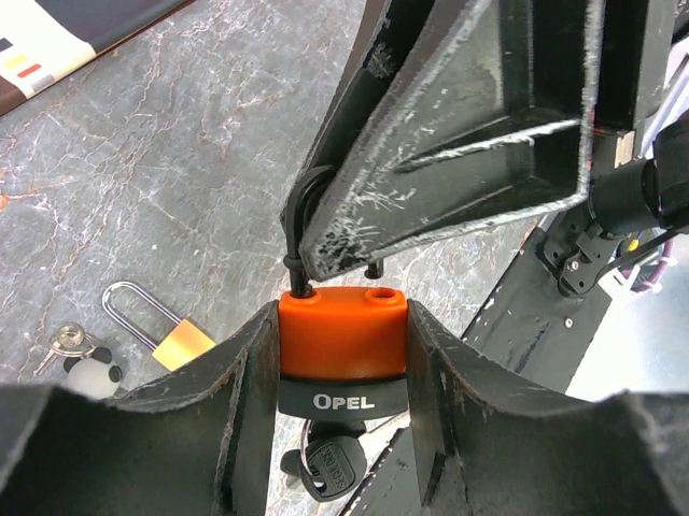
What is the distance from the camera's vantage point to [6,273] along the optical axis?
0.24 m

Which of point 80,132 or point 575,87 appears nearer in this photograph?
point 575,87

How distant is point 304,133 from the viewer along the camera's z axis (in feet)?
1.08

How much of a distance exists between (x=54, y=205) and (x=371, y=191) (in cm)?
24.2

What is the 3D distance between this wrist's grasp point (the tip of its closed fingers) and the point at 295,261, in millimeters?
29

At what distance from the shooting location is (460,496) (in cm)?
7.6

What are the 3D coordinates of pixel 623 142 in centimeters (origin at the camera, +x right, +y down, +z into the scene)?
(7.4, -3.2, 11.4)

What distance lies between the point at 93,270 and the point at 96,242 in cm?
1.8

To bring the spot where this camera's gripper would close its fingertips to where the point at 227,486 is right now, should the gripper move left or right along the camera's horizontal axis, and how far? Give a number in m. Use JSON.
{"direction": "left", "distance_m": 0.021}

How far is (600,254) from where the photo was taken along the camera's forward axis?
41.2cm

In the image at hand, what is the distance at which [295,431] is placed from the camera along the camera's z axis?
0.955ft

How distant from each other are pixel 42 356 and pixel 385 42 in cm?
25.7

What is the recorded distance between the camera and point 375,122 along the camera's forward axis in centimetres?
10.6

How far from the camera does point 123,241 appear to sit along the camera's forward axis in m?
0.27

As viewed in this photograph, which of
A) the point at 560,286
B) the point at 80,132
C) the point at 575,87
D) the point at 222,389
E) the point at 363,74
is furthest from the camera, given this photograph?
the point at 560,286

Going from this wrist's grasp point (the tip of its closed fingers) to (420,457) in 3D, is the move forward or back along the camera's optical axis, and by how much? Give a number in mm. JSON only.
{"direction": "back", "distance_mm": 34}

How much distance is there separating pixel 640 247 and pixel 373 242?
16.62 inches

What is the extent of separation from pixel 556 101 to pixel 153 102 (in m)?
0.27

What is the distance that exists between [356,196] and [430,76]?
0.03 m

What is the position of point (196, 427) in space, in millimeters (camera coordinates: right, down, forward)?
(-23, 25, 63)

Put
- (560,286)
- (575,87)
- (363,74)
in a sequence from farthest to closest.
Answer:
(560,286) > (363,74) > (575,87)

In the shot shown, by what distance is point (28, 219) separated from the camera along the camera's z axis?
0.25 m

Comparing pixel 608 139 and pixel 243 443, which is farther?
pixel 608 139

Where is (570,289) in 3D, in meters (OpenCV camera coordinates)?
(0.206, 0.028, 0.394)

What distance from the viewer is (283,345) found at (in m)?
0.13

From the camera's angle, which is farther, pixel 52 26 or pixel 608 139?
pixel 52 26

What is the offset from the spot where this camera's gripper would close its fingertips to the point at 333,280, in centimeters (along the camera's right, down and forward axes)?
(-1.1, -0.3, 16.7)
